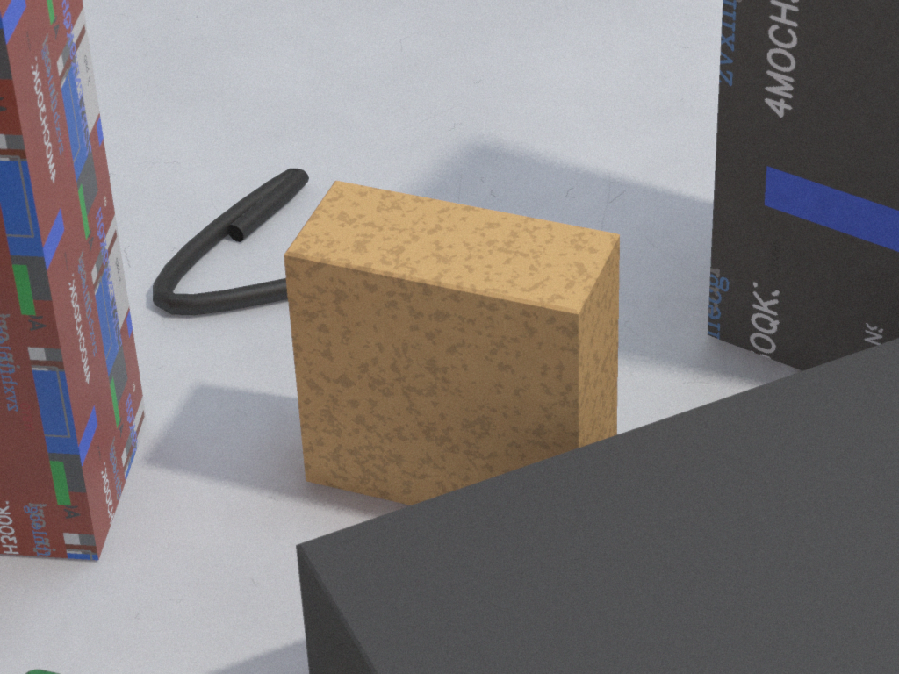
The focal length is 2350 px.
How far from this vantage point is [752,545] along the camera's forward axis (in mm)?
560

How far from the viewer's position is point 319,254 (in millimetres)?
602

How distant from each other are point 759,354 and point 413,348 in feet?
0.425

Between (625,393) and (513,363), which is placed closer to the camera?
(513,363)

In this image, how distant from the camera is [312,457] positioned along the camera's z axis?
0.646m

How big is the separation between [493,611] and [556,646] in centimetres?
1.8

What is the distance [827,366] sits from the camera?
0.611m

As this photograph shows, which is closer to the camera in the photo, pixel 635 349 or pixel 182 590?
pixel 182 590

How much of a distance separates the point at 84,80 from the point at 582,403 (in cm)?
15.1

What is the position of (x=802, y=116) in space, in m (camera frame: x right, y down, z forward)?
(0.095, -0.059, 0.631)

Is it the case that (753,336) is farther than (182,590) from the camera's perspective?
Yes

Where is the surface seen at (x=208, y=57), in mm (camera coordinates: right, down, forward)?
(-85, -99, 828)

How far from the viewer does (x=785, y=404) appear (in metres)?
0.600

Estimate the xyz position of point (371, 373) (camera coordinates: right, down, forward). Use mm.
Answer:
(-20, 10, 618)

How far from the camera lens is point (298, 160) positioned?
2.548 ft

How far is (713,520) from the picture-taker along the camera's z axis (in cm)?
56.7

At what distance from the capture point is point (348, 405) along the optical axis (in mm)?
629

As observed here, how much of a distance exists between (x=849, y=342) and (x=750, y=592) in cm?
13.9

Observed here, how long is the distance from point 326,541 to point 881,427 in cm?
14.4

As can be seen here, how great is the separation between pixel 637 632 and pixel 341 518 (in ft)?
0.418

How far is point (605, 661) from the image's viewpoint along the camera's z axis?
53.3 cm

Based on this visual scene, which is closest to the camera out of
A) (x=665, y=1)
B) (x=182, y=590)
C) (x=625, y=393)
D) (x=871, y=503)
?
(x=871, y=503)

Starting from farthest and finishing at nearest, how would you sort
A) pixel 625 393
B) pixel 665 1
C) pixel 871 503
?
pixel 665 1, pixel 625 393, pixel 871 503
